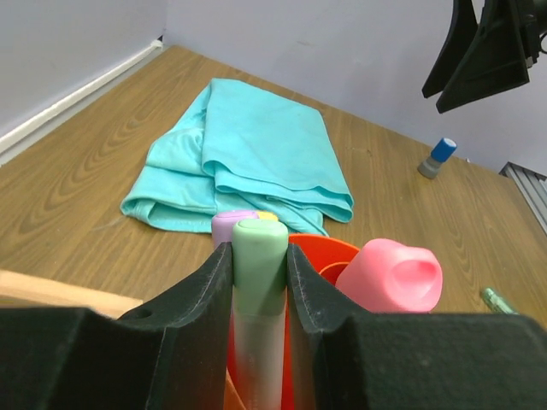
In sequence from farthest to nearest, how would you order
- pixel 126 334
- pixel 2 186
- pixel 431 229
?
1. pixel 431 229
2. pixel 2 186
3. pixel 126 334

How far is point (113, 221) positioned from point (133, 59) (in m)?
0.35

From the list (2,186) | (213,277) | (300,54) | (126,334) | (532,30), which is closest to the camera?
(126,334)

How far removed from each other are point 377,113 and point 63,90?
0.54 metres

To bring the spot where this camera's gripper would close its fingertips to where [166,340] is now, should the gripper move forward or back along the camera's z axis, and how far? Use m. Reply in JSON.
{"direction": "back", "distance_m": 0.095}

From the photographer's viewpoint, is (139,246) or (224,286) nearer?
(224,286)

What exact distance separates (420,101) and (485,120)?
0.14 meters

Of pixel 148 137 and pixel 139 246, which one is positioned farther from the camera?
pixel 148 137

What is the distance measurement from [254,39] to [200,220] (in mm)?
442

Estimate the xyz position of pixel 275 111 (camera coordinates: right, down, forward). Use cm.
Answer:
(0.0, -14.7, 50.5)

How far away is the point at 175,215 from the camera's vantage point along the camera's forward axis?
1.067 feet

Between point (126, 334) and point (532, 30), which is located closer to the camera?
point (126, 334)

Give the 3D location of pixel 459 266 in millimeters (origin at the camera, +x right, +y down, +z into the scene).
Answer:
(232, 72, 420)

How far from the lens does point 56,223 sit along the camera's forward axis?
287 mm

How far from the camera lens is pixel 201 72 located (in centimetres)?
56.4

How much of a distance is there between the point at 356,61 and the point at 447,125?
22.4cm

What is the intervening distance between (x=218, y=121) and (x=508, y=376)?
42.0cm

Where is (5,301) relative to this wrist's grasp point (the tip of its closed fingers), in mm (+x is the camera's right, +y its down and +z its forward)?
(-148, 34, 40)

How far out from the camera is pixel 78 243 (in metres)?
0.28

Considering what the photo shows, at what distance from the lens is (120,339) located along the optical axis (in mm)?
43

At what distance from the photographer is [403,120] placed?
670 millimetres

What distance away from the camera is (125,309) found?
20.1 centimetres

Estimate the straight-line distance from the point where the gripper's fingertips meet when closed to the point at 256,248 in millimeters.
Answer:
18

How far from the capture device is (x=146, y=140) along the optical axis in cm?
39.9

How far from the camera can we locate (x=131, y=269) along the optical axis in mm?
280

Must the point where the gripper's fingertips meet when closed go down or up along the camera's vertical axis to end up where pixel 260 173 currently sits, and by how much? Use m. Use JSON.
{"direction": "up", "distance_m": 0.059}

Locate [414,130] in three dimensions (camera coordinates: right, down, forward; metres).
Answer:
(0.283, -0.161, 0.681)
